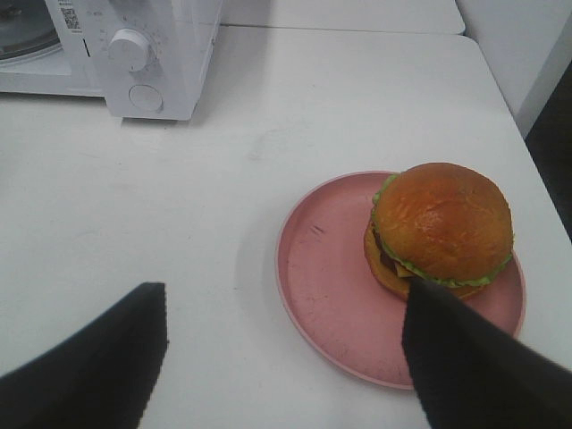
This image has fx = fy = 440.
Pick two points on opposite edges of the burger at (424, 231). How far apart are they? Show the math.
Actual size ≈ 11.9 cm
Endpoints: (364, 232), (512, 230)
Apparent size = sqrt((512 - 364)^2 + (232 - 230)^2) = 148 px
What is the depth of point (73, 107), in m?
0.554
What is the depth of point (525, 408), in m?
0.067
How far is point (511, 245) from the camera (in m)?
0.337
